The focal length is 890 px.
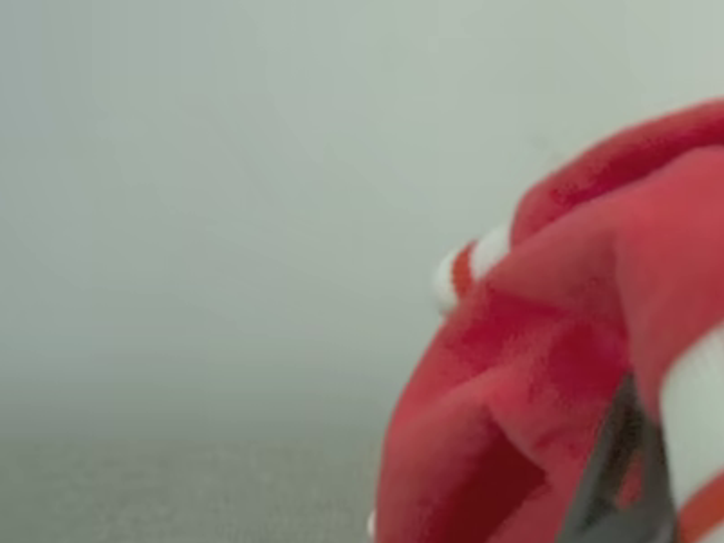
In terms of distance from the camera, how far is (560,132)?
1.712 ft

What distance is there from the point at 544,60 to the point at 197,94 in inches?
7.23

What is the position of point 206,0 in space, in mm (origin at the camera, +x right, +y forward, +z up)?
(-74, 492, 137)

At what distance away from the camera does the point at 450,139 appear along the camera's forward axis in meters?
0.53

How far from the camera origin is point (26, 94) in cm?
52.2

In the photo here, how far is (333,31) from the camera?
497mm

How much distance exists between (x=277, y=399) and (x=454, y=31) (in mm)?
263

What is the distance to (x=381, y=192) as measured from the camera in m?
0.54

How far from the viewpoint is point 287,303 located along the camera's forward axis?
581 mm

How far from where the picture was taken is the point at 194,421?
622 millimetres

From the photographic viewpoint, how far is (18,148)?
0.54m

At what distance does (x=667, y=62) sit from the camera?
50.2cm

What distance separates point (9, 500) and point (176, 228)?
0.628ft

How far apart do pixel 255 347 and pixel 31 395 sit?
0.430 feet

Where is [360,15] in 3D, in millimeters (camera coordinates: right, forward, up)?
(-1, 491, 136)

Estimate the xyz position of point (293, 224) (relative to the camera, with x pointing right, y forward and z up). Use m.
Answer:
(-0.037, 0.554, 0.028)

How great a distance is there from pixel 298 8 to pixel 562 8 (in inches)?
5.43

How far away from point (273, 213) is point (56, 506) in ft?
0.67
